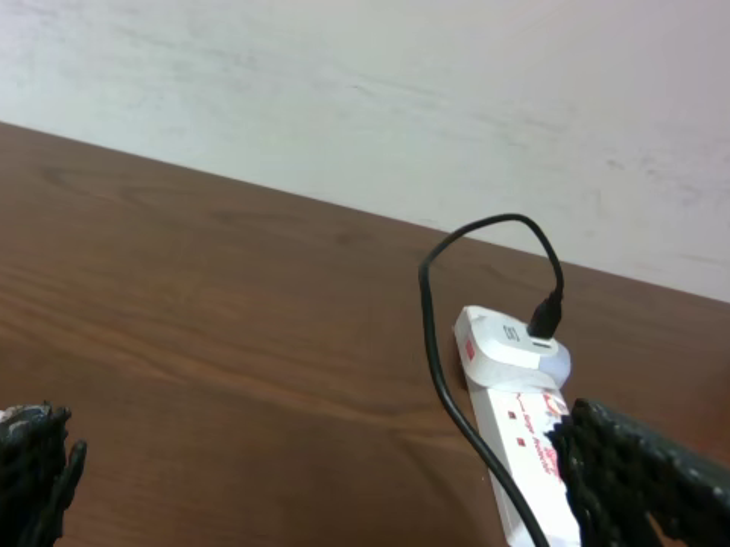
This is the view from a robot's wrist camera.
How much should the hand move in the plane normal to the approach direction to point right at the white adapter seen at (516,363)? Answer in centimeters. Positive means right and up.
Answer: 13.9, -11.9
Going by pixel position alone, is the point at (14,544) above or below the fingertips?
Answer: below
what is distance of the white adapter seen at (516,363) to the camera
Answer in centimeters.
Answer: 32.5
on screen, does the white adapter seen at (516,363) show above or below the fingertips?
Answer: above
